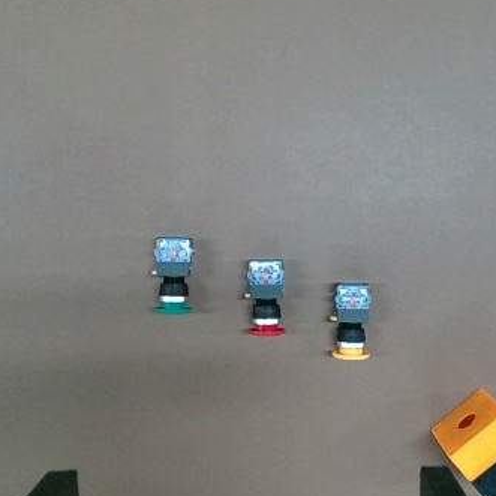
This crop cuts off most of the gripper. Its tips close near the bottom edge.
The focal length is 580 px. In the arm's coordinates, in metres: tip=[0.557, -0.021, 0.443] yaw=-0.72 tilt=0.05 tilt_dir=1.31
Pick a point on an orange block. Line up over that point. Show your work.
Orange block: pixel (480, 430)
Spot straight below the gripper: (283, 297)
Offset right in the image ≈ 0.187 m
Offset up in the image ≈ -0.123 m
Image right, in the arm's axes = (cos(yaw), sin(yaw)) = (cos(-0.72), sin(-0.72)) = (0.752, -0.659)
Image up, in the arm's axes = (-sin(yaw), cos(yaw)) = (0.659, 0.752)
Move = offset right × image right + offset up × image up = 0.187 × (0.752, -0.659) + (-0.123) × (0.659, 0.752) = (0.060, -0.216) m
Goal = tip + move = (0.557, -0.021) + (0.060, -0.216) = (0.617, -0.237) m
Distance to move = √(0.060² + (-0.216)²) = 0.224 m
Lined up before moving (within 0.02 m)? 0.224 ≥ 0.02, so no
